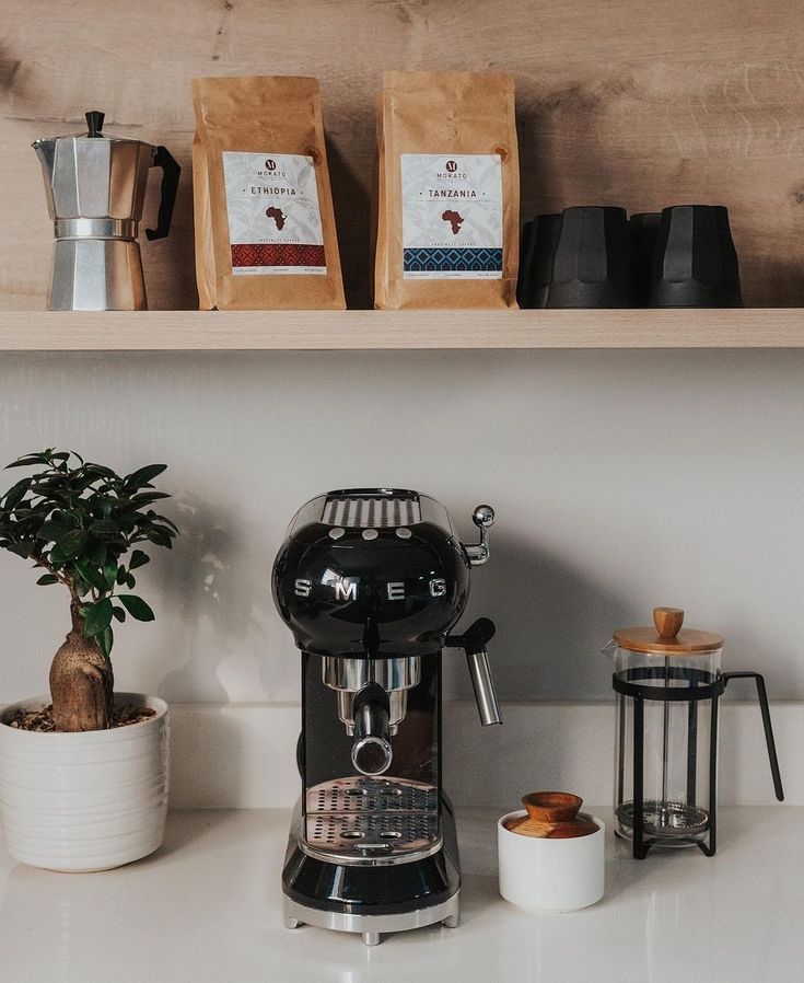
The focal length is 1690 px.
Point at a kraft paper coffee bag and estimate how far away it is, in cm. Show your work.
Location: (446, 192)
Opposite edges: (446, 305), (449, 73)
Span in pixels = sqrt((449 - 446)^2 + (305 - 73)^2) = 232 px
Actual span: about 19.0 cm
Distance from the camera = focal length * actual span / span in pixels = 1690 * 19.0 / 232 = 138.4 cm
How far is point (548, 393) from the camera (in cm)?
157.6
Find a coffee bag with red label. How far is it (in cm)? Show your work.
Location: (263, 195)
Opposite edges: (249, 77), (274, 307)
Span in pixels = sqrt((274 - 249)^2 + (307 - 77)^2) = 231 px
Actual span: about 19.1 cm
Distance from the camera = focal length * actual span / span in pixels = 1690 * 19.1 / 231 = 139.7 cm
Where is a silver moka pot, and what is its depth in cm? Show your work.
Location: (101, 217)
Opposite edges: (96, 309), (101, 114)
Span in pixels = sqrt((101 - 96)^2 + (309 - 114)^2) = 195 px
Actual span: about 16.0 cm
Distance from the camera = focal length * actual span / span in pixels = 1690 * 16.0 / 195 = 138.7 cm
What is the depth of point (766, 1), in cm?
152.8
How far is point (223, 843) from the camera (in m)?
1.493
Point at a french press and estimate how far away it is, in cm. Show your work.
Location: (672, 732)
Opposite edges: (672, 608), (672, 844)
Span in pixels = 844 - 608 = 236 px
Actual span: about 21.0 cm
Distance from the camera = focal length * actual span / span in pixels = 1690 * 21.0 / 236 = 150.4 cm
